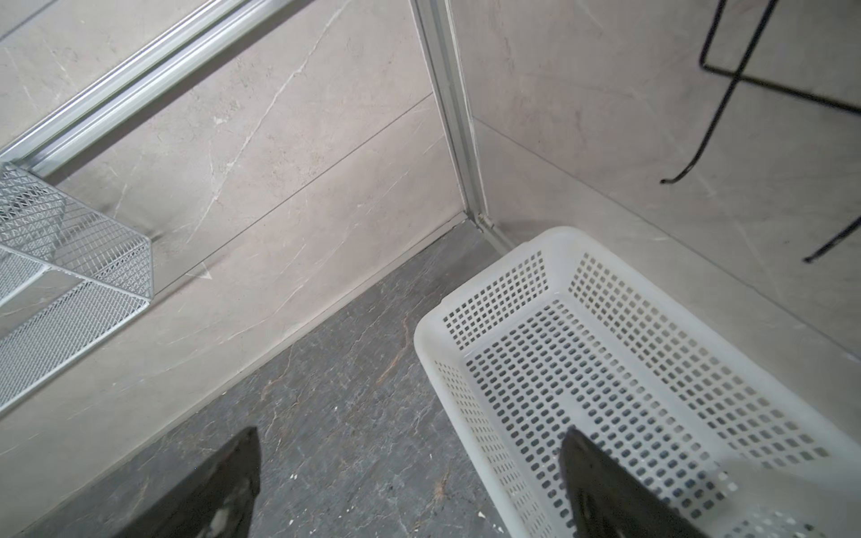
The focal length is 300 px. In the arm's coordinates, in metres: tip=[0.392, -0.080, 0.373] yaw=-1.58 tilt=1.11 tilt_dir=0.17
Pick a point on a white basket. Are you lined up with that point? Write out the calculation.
White basket: at (557, 342)
Spot straight below the gripper: (498, 477)
Error right in the image ≈ 0.099 m
Error up in the image ≈ 0.150 m
Image right, in the arm's axes = (cos(yaw), sin(yaw)) = (cos(-1.58), sin(-1.58)) = (-0.009, -1.000)
Image up, in the arm's axes = (-sin(yaw), cos(yaw)) = (1.000, -0.009)
Move = error right · image right + error up · image up = 0.099 · (-0.009, -1.000) + 0.150 · (1.000, -0.009) = (0.149, -0.100) m
New position = tip + move = (0.392, -0.080) + (0.149, -0.100) = (0.541, -0.180) m
Distance to move = √(0.149² + (-0.100)²) = 0.179 m
Lined up (within 0.02 m)? 0.179 ≥ 0.02, so no
